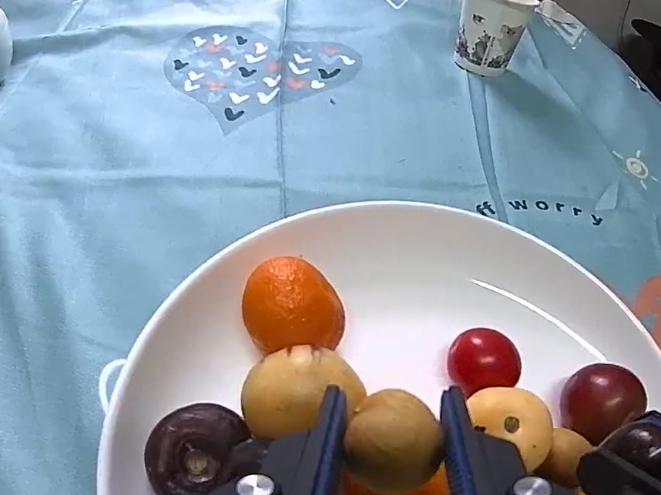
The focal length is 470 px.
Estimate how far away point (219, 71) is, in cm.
33.8
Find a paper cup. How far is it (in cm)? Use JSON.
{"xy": [496, 14], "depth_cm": 36.4}
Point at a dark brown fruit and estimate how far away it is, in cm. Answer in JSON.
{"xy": [188, 455], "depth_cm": 14.4}
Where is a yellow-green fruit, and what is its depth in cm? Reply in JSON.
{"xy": [393, 441], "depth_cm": 10.2}
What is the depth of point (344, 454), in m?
0.105
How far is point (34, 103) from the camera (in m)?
0.273
